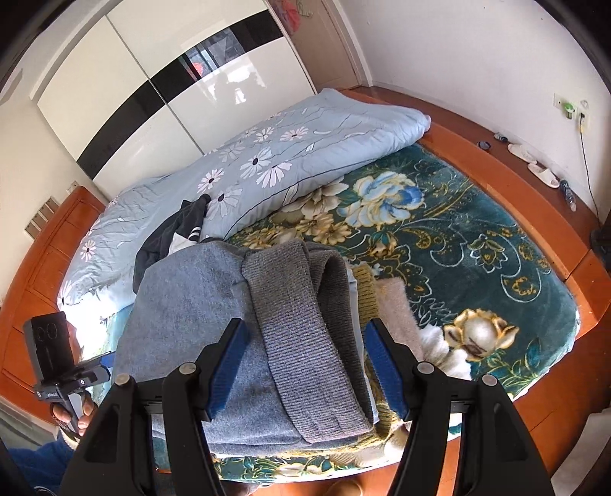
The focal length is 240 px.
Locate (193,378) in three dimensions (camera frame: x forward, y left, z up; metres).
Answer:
(0.069, 0.040, -0.041)

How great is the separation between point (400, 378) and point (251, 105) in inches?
75.35

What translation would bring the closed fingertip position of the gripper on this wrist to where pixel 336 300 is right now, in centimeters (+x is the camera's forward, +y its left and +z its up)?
(1.8, -1.9, 1.2)

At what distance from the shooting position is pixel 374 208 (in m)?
0.50

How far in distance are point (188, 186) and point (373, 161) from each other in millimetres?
1010

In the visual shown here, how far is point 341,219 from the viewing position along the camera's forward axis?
0.52 metres

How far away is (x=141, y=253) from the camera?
0.69 meters

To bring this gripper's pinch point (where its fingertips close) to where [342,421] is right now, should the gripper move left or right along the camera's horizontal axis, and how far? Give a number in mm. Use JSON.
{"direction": "right", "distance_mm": 19}

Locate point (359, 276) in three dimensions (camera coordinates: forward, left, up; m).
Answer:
(0.246, -0.058, -0.015)

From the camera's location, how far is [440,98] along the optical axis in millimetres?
1488

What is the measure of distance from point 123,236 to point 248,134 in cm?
96.9

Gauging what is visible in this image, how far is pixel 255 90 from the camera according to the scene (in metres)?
1.38

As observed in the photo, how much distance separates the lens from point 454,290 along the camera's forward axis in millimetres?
317

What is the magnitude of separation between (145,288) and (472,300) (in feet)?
1.42

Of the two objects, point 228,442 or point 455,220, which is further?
point 455,220

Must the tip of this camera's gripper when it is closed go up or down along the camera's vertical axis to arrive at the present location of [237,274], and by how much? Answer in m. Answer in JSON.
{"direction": "up", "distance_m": 0.029}

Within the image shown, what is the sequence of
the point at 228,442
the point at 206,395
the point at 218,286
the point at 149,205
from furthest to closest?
the point at 149,205
the point at 218,286
the point at 228,442
the point at 206,395

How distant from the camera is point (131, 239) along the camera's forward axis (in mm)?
1091

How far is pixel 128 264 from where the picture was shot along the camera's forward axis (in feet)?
3.11

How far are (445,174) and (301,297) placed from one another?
0.54 m

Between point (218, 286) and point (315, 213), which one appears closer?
point (218, 286)

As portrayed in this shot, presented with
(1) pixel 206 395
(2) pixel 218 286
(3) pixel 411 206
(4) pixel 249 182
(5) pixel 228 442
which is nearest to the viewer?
(1) pixel 206 395

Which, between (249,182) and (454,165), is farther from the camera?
(249,182)

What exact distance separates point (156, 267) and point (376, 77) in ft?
11.09

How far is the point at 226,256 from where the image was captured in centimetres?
16.1

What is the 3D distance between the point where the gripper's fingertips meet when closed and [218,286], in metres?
0.07

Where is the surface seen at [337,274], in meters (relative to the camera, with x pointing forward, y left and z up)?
(0.155, -0.022, -0.008)
